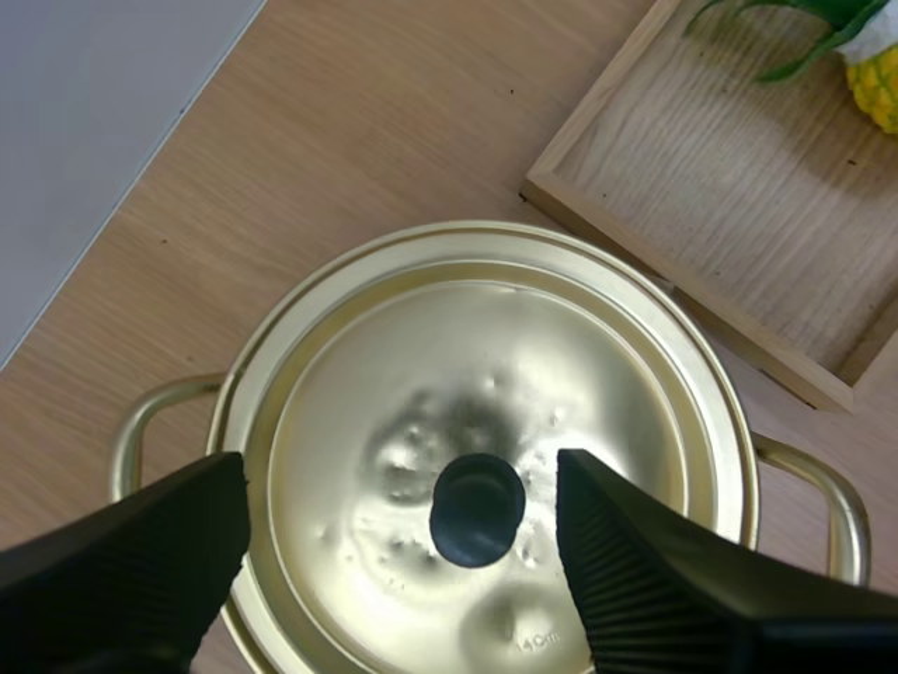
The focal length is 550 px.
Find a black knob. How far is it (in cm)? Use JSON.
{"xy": [477, 509], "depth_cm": 13.9}
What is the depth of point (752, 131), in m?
0.230
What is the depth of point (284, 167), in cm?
24.8
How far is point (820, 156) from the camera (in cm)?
22.9
